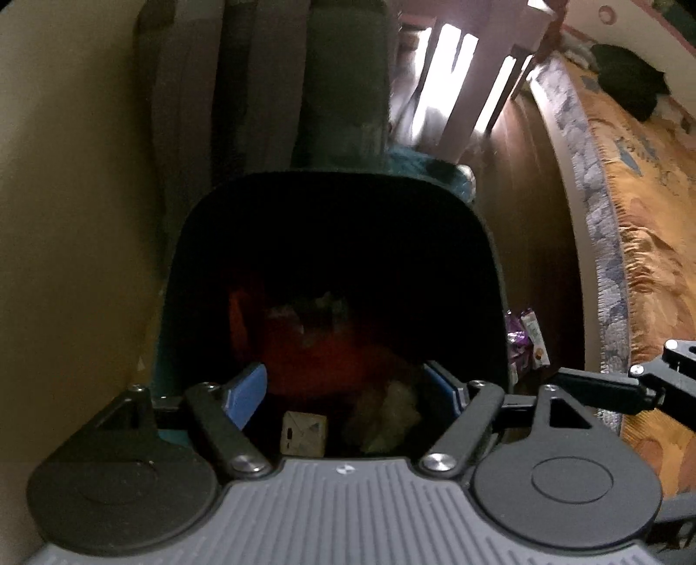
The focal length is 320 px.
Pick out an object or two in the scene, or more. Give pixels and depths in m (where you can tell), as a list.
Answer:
- red plastic bag (318, 352): 0.353 m
- patterned rug (644, 244)
- dark teal trash bin (487, 244): 0.215 m
- pale crumpled wad (387, 413)
- small box (305, 435): 0.310 m

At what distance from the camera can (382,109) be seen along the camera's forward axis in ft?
1.07

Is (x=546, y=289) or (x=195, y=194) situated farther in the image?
(x=546, y=289)

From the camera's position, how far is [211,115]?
29.0 cm

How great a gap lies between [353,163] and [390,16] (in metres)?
0.18

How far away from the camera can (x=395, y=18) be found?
245 mm

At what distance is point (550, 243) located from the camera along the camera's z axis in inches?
39.75

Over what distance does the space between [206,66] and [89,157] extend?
179 millimetres

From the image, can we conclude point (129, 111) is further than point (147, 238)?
No

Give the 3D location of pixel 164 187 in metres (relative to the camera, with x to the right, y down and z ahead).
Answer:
(-0.214, -0.125, 0.347)

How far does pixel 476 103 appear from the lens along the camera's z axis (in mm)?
533

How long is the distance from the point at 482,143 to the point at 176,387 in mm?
1346

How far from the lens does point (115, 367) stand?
410 mm

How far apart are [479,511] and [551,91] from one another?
4.803 ft

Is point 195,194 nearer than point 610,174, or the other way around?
point 195,194

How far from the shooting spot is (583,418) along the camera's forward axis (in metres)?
0.06

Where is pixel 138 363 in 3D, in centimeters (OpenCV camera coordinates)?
(-33.5, 11.9, 46.3)

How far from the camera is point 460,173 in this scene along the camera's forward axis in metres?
0.60
